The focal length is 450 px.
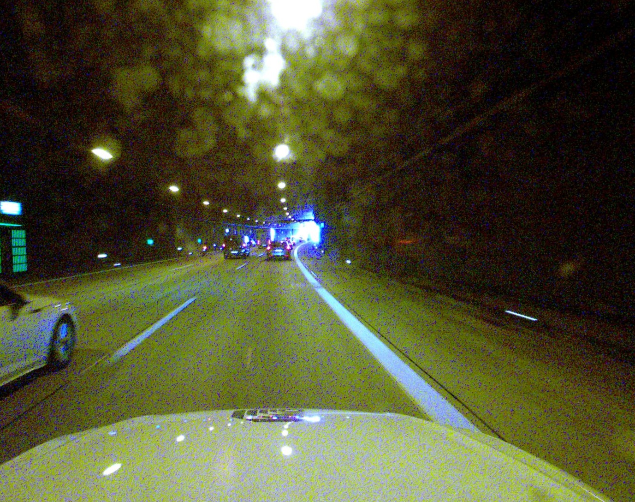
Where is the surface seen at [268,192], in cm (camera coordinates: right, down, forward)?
(-390, -445, 3377)

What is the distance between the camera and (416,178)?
53.8 ft

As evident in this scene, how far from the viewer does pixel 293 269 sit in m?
23.0

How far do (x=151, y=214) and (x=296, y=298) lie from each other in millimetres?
29467

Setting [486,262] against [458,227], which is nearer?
[486,262]

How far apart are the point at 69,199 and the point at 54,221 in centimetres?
222

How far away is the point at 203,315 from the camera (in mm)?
8951

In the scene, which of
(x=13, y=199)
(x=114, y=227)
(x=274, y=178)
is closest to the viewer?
(x=13, y=199)

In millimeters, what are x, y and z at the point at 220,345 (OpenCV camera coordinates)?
(-1428, 1341, 6375)

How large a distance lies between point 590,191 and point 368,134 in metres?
9.68

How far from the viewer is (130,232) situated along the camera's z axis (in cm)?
3188

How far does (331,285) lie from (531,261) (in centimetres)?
668

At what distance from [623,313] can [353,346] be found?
4151mm

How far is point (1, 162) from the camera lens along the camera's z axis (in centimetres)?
1549

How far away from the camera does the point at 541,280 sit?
30.7 feet

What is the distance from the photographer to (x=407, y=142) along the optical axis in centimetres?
1464

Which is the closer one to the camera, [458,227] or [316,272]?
[458,227]

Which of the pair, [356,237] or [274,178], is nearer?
[274,178]

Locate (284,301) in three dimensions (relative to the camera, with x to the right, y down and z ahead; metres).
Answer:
(-0.87, 1.22, 11.00)

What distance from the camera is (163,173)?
21.5 metres

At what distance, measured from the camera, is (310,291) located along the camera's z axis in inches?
515

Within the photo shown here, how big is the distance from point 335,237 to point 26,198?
28757mm

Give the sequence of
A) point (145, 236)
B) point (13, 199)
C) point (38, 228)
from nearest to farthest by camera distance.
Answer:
point (13, 199) → point (38, 228) → point (145, 236)
